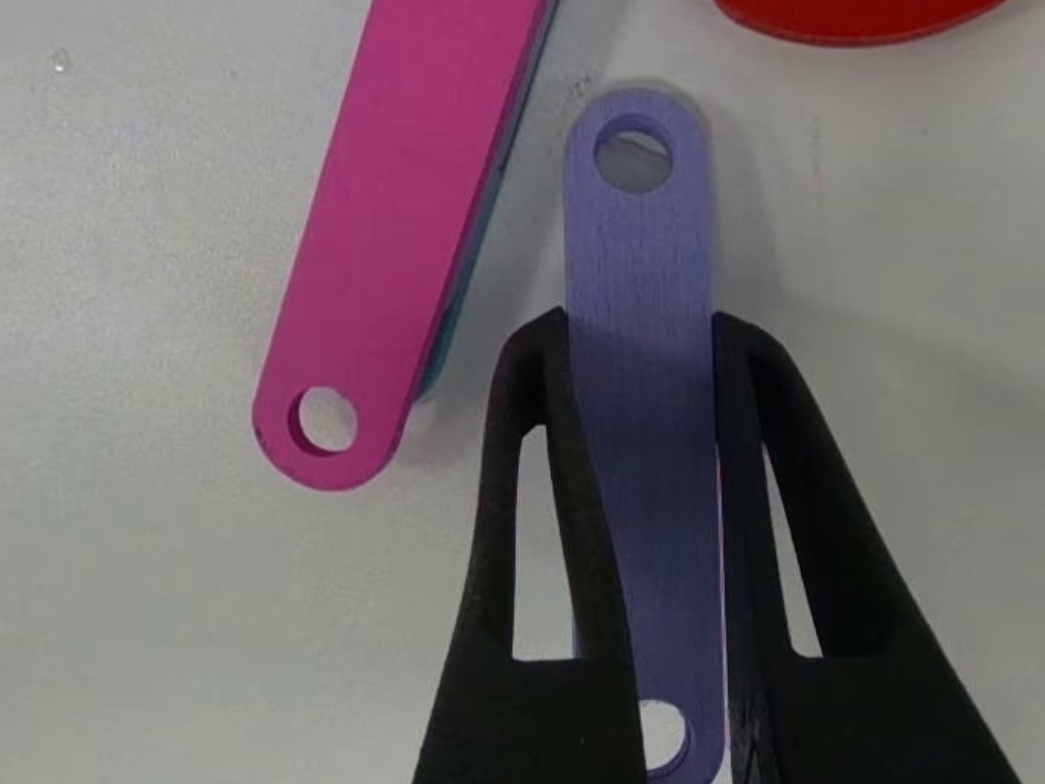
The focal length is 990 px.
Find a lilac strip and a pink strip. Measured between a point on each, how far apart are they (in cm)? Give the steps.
Lilac strip: at (633, 243), depth ≈ 11.6 cm
Pink strip: at (424, 151), depth ≈ 12.3 cm
Offset across the image ≈ 2.9 cm
Depth offset = 12.3 − 11.6 = 0.7 cm
Distance = √(offset across the image² + depth offset²) = √(2.9² + 0.7²) = 3.0 cm
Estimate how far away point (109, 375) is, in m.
0.147
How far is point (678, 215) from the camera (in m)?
0.117
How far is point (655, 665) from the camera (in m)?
0.119
